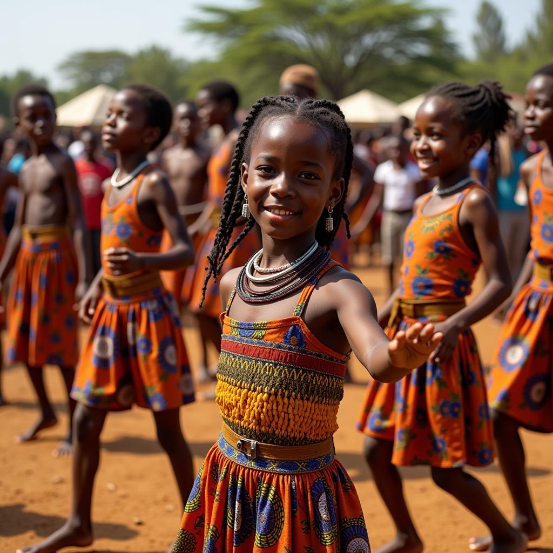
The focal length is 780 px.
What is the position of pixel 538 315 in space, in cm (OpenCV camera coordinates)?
(126, 19, 373)

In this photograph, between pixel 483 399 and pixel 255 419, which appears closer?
pixel 255 419

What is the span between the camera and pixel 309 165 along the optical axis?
2148 millimetres

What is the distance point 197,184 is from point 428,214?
12.8 feet

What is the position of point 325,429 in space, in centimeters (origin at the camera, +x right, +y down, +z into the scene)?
(14, 44, 225)

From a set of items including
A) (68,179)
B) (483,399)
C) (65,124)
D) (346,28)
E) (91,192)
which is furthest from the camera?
(346,28)

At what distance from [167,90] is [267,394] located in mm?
75746

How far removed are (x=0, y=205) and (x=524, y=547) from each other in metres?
4.69

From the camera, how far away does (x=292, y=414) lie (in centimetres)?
218

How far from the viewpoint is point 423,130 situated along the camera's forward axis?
3.43m

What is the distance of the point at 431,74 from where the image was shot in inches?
1825

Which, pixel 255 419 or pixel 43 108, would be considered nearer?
pixel 255 419

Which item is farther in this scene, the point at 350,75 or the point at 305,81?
the point at 350,75

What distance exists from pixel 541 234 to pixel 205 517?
231cm

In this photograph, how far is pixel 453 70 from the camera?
44156 mm

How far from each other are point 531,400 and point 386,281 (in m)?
8.06

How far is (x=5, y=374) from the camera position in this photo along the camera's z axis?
23.0 ft

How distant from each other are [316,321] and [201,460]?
3.03 meters

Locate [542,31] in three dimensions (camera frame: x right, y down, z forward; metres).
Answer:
(27.00, -24.92, 78.88)

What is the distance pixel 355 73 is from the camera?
45812 mm

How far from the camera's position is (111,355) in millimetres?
3584

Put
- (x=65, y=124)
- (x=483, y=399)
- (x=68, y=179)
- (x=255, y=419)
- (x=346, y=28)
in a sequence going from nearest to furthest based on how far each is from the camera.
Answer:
(x=255, y=419) → (x=483, y=399) → (x=68, y=179) → (x=65, y=124) → (x=346, y=28)

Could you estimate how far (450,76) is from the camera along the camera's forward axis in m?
44.7
